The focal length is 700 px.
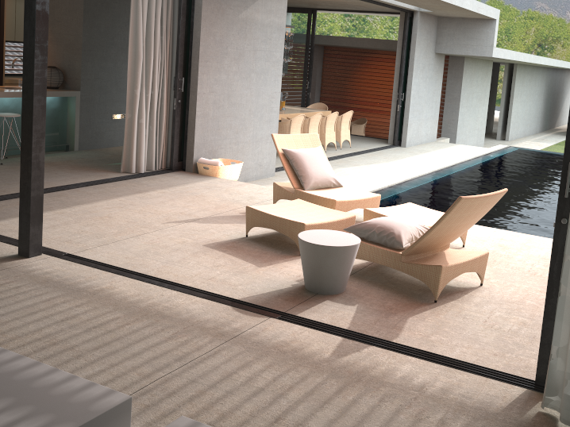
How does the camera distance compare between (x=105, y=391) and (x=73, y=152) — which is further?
(x=73, y=152)

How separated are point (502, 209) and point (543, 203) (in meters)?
1.11

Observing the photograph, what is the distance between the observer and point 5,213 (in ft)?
22.8

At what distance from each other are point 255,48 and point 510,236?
502 centimetres

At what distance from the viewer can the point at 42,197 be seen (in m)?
5.57

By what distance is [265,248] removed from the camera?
6.35m

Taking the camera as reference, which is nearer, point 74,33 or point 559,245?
point 559,245

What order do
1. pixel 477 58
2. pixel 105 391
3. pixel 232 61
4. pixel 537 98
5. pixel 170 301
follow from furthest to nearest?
pixel 537 98, pixel 477 58, pixel 232 61, pixel 170 301, pixel 105 391

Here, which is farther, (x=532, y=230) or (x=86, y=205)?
(x=532, y=230)

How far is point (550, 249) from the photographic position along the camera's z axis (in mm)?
6958

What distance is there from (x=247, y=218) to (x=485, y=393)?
3.29 meters

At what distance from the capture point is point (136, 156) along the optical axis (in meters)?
9.30

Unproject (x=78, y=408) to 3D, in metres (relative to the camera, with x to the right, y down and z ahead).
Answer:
(-0.82, 0.77, 2.95)

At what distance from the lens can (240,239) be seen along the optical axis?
658cm

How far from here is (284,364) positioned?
4016 mm

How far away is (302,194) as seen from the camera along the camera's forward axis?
24.7 feet

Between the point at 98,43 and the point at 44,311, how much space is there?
703 centimetres

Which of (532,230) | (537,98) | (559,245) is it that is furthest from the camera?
(537,98)

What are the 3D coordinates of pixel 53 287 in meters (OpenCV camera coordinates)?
(-1.58, 0.50, 4.99)

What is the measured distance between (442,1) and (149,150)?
694 cm

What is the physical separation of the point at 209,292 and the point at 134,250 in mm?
1221

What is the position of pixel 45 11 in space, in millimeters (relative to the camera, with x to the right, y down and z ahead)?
(-1778, -1504, 5232)

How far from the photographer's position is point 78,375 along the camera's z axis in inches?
148
